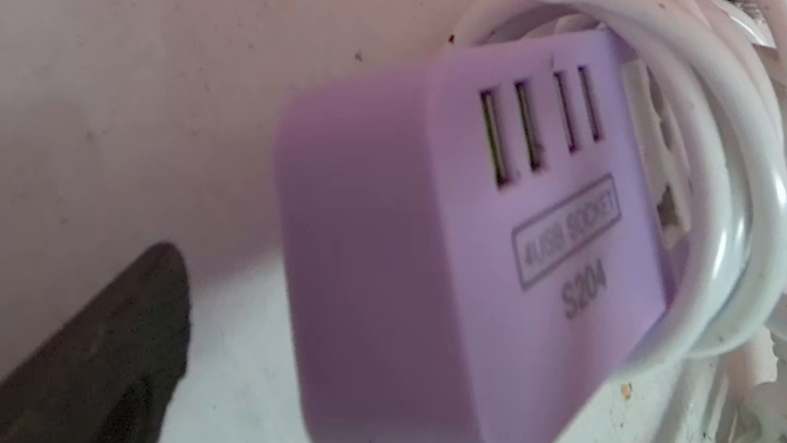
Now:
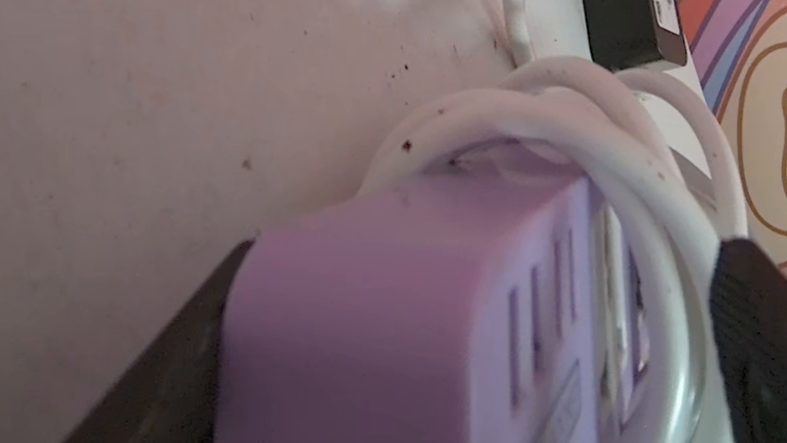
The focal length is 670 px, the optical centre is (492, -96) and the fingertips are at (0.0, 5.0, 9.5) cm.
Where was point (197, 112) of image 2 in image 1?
[313, 10]
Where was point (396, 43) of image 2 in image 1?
out of view
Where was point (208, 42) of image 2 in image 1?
out of view
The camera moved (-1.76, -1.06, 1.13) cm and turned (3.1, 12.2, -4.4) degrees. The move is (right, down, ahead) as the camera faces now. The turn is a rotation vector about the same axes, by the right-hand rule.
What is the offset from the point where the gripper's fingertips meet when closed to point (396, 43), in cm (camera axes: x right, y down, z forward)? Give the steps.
Same point in image 1: out of view, so can't triangulate
Depth by eye ≈ 18.3 cm
Right of the camera ≈ -2.6 cm
Down from the camera ≈ 3.6 cm
Offset = (right, down, depth) - fingertips = (-2.6, 3.6, 18.3) - (0.0, 5.0, 9.5) = (-2.6, -1.4, 8.8) cm
Between the fingers? no
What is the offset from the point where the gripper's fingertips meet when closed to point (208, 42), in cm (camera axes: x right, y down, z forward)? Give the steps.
Same point in image 1: out of view, so can't triangulate
Depth by eye ≈ 13.1 cm
Right of the camera ≈ -5.6 cm
Down from the camera ≈ 2.5 cm
Offset = (right, down, depth) - fingertips = (-5.6, 2.5, 13.1) - (0.0, 5.0, 9.5) = (-5.6, -2.5, 3.6) cm
Between the fingers? no
